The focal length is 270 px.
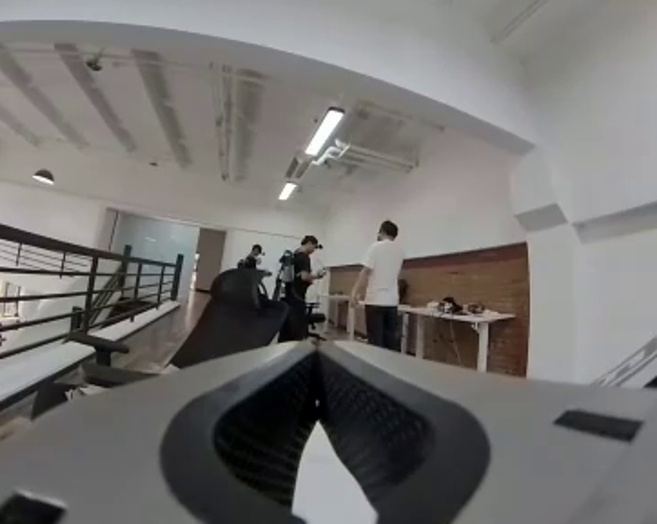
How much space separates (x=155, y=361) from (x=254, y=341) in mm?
2173

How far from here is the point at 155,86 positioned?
292.0 centimetres

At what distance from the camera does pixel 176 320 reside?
4046 mm

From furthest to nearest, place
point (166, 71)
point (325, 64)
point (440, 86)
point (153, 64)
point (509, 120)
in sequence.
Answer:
point (166, 71), point (153, 64), point (509, 120), point (440, 86), point (325, 64)

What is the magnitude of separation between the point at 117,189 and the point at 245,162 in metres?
2.741

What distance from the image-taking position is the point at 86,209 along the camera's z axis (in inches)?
165.01

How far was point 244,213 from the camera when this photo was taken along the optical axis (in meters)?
5.246

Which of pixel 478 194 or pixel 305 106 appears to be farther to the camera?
pixel 305 106

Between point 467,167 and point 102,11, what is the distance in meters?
3.514

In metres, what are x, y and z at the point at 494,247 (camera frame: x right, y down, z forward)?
(1.660, -0.098, 2.575)

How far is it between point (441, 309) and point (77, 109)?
6.273 m

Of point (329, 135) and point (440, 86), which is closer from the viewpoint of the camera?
point (440, 86)

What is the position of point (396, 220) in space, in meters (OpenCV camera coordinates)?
(1.046, -0.619, 4.121)

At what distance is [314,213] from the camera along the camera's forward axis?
579.6 cm

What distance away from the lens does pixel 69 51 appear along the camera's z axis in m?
1.859

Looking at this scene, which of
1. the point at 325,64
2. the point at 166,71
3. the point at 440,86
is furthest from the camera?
the point at 166,71

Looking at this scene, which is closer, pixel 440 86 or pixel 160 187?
pixel 440 86

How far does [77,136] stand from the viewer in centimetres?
378.8

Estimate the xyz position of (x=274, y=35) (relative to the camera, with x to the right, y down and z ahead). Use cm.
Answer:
(-26.1, -118.5, 111.1)

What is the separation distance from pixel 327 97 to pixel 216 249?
3.607 meters

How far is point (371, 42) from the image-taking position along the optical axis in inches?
51.92

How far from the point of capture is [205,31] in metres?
0.983

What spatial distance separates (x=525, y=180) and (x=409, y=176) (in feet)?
6.651
